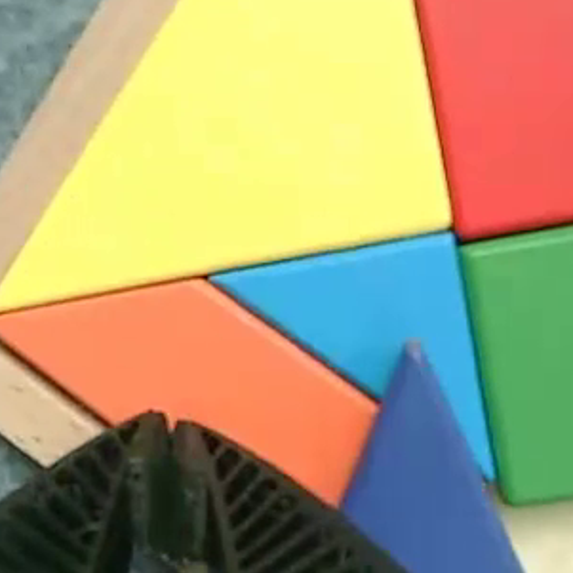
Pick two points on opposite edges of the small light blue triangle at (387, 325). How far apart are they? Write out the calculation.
True size ≈ 2.4 cm
Edges: (349, 380), (452, 236)
Size in pixels = √((452 - 349)² + (380 - 236)²) = 177 px
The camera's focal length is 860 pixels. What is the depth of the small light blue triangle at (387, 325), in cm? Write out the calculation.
Distance from the camera = focal length × true size / size in pixels = 860 × 2.4 / 177 = 11.7 cm
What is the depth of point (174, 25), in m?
0.12
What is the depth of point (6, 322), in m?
0.13
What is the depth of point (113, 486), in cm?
10.6
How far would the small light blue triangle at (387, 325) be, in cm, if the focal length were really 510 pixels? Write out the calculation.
Distance from the camera = focal length × true size / size in pixels = 510 × 2.4 / 177 = 6.9 cm
